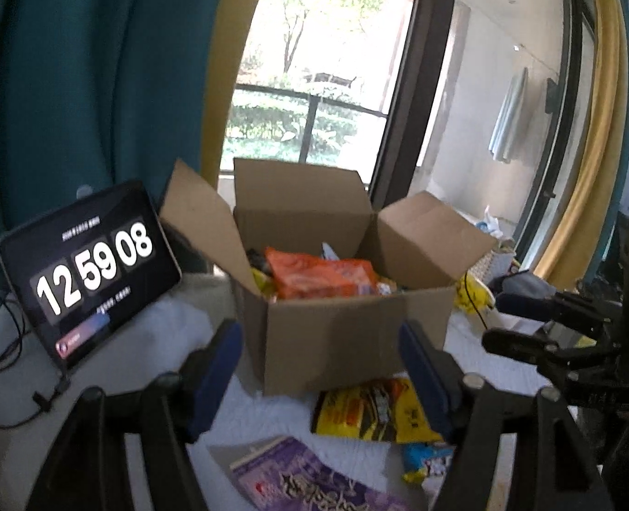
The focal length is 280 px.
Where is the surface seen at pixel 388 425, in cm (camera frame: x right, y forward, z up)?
(8.4, 27.1, -19.3)

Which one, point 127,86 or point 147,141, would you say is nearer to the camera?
point 127,86

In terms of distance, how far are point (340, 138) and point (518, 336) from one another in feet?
6.97

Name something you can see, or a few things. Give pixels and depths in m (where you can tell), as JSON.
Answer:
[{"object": "yellow bag", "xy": [370, 412], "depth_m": 0.280}, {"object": "open cardboard box", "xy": [342, 338], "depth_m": 0.283}, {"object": "purple packet", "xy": [329, 503]}, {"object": "orange packet", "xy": [320, 275], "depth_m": 0.343}, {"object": "blue packet", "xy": [426, 460], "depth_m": 0.221}, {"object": "clock", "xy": [90, 273], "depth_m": 0.274}]

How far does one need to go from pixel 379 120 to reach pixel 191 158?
6.834ft

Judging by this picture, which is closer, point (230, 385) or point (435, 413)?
point (435, 413)

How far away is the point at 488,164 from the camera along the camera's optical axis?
5.821 feet

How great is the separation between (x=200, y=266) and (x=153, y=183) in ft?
0.58

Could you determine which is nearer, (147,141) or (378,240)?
(147,141)

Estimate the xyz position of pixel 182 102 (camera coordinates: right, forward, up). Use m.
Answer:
(-0.171, 0.300, 0.199)

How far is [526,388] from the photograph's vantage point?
346 millimetres

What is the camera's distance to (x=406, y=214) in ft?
1.65

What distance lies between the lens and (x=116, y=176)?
0.32m

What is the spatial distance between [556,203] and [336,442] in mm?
1182

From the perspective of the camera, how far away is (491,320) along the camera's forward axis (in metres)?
0.45

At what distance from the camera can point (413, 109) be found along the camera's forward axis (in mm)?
520

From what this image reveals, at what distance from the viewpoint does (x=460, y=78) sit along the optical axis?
1717mm

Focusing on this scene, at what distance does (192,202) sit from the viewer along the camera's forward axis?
276 millimetres
